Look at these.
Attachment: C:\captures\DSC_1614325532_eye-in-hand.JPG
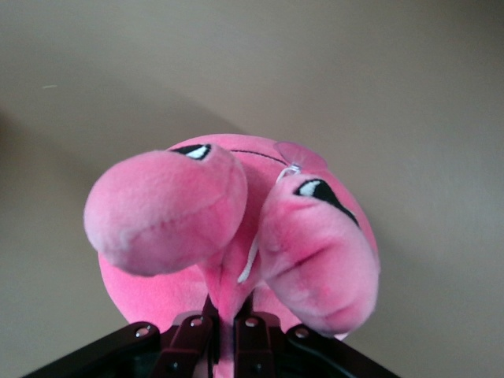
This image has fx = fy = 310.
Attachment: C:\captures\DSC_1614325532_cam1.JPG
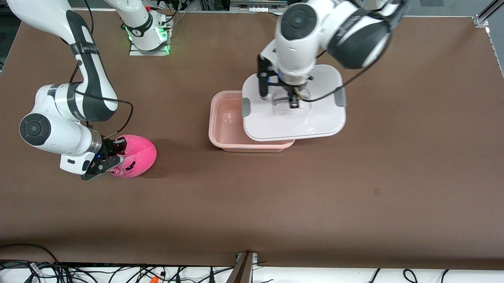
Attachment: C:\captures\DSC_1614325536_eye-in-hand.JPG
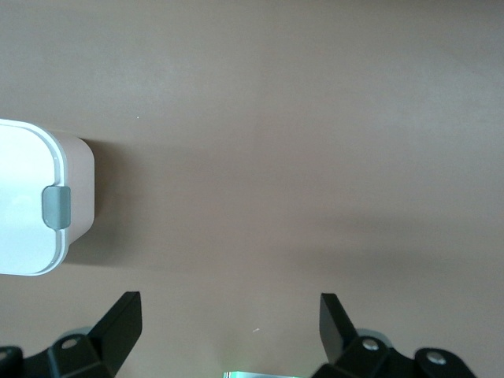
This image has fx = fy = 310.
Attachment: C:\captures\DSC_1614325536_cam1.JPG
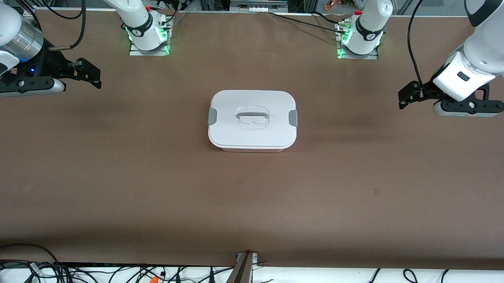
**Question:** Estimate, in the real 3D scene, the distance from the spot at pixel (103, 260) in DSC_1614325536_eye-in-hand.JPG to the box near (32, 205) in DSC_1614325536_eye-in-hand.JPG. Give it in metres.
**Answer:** 0.228

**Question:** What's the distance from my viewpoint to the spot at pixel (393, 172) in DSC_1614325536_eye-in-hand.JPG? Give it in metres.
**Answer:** 0.583

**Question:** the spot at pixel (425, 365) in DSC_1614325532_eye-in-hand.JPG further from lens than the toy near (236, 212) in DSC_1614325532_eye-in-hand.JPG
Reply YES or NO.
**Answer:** YES.

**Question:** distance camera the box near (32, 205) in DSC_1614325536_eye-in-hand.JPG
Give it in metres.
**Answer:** 0.429

